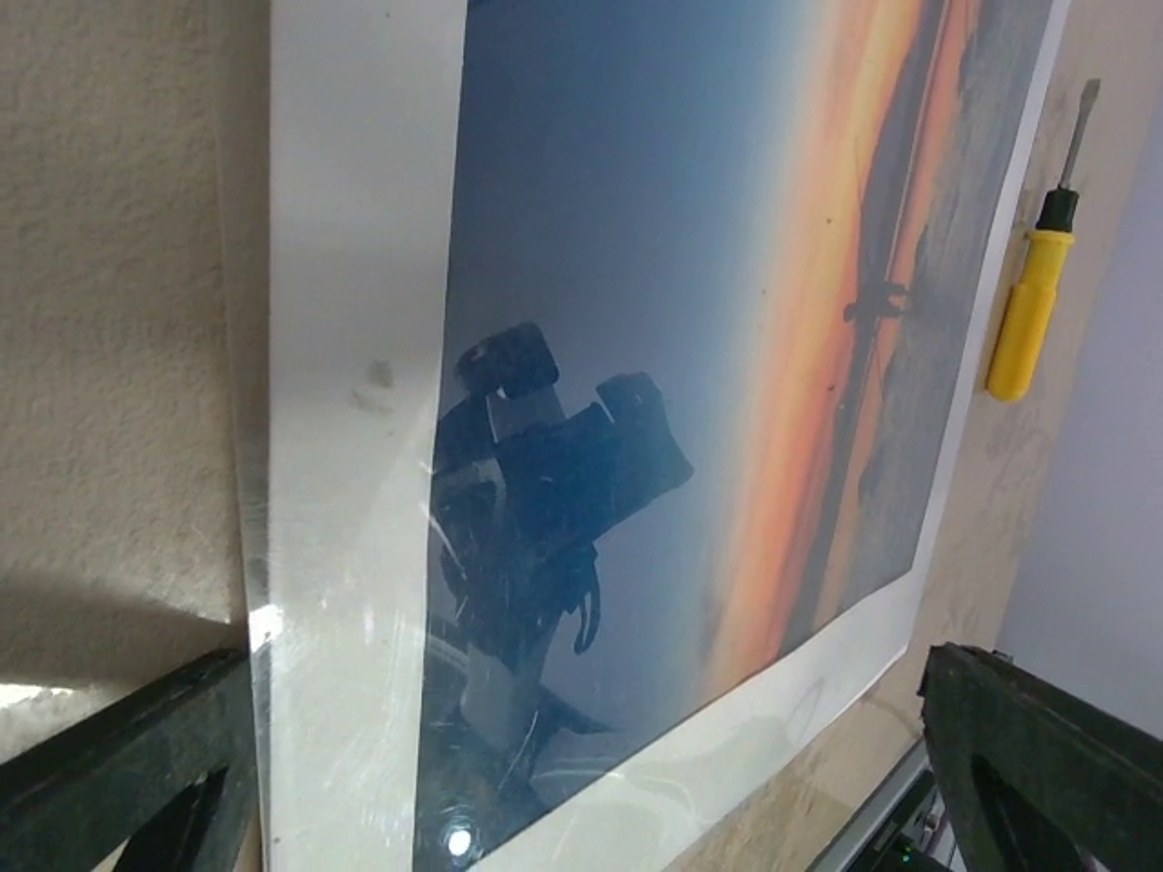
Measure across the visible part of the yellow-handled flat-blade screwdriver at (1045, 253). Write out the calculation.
True size: about 16.7 cm
Endpoints: (1002, 398), (1097, 81)
Apparent size = sqrt((1097 - 1002)^2 + (398 - 81)^2) = 331 px
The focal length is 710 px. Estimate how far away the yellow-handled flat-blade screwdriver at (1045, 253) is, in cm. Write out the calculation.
Distance = focal length * true size / apparent size = 710 * 16.7 / 331 = 35.8 cm
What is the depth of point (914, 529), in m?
0.307
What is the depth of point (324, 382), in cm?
9.1
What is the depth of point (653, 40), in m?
0.117
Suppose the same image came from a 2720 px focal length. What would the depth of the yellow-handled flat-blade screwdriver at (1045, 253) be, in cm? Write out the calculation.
Distance = focal length * true size / apparent size = 2720 * 16.7 / 331 = 137.2 cm
